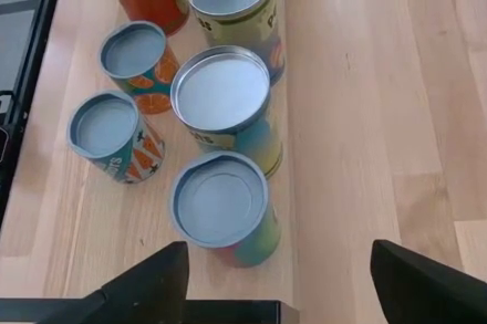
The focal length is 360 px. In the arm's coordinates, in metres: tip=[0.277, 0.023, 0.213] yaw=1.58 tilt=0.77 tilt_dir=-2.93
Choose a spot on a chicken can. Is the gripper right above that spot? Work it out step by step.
Chicken can: pixel (224, 216)
Going straight down, the gripper lands at: (312, 317)
Error right in the picture ≈ -0.049 m
Error up in the picture ≈ 0.052 m
Picture right, in the arm's axes = (cos(yaw), sin(yaw)) = (cos(1.58), sin(1.58)) = (-0.009, 1.000)
Picture up, in the arm's axes = (-sin(yaw), cos(yaw)) = (-1.000, -0.009)
Move = error right · picture right + error up · picture up = -0.049 · (-0.009, 1.000) + 0.052 · (-1.000, -0.009) = (-0.052, -0.049) m
Target = tip + move = (0.277, 0.023) + (-0.052, -0.049) = (0.225, -0.026) m
Length of the move = √((-0.052)² + (-0.049)²) = 0.071 m
Lined up (within 0.02 m)? 0.071 ≥ 0.02, so no
